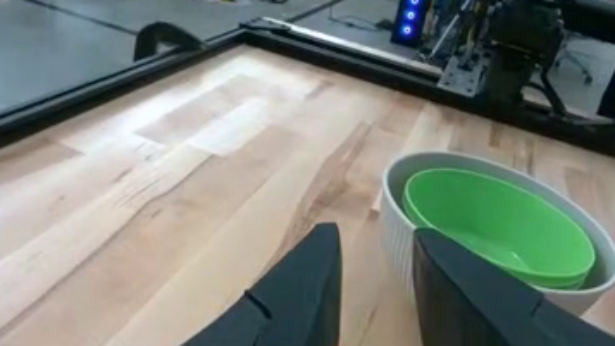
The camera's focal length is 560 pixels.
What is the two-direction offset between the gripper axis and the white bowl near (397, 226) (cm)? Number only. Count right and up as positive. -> (3.2, -10.4)
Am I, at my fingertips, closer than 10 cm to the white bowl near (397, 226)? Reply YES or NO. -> NO.
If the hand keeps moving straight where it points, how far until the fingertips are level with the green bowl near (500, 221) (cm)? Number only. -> 27.6
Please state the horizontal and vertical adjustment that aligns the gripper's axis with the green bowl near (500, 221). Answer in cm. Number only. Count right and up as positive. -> (11.7, -13.3)
